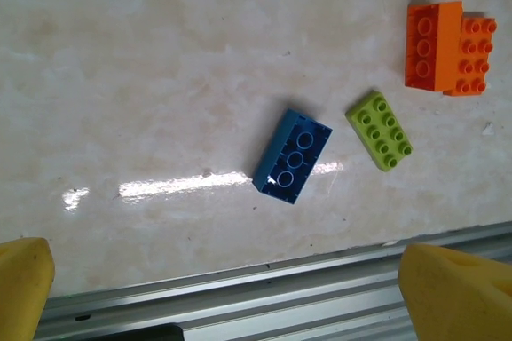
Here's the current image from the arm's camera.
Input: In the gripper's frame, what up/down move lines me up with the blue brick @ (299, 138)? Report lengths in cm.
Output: The up/down move of the end effector in its own frame that lines it up with the blue brick @ (299, 138) is 4.7cm down.
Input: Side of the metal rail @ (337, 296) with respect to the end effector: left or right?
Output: In this image, the metal rail @ (337, 296) sits on the gripper's right.
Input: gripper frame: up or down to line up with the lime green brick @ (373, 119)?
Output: In the gripper's own frame, the vertical direction toward the lime green brick @ (373, 119) is down.
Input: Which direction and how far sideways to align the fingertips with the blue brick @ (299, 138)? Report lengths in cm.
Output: The TCP must translate sideways to align with the blue brick @ (299, 138), by 5.4cm to the right.
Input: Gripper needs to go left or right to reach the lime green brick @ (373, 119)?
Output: In this image, the lime green brick @ (373, 119) sits on the gripper's right.
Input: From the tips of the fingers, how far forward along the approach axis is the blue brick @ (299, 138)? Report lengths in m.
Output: The axial distance from the jaws to the blue brick @ (299, 138) is 0.161m.
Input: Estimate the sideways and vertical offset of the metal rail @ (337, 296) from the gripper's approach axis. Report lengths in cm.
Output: The alignment correction needed for the metal rail @ (337, 296) in the gripper's own frame is 10.6cm to the right and 21.5cm down.
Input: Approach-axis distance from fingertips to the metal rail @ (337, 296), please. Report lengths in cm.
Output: The axial distance from the jaws to the metal rail @ (337, 296) is 16.0cm.
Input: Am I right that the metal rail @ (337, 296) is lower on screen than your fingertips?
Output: Yes.
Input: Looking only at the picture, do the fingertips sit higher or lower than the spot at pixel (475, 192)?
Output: In the picture, the fingertips appear lower than the spot at pixel (475, 192).
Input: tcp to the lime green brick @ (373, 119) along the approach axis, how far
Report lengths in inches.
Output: To be level with the lime green brick @ (373, 119), the gripper must still advance 7.2in.
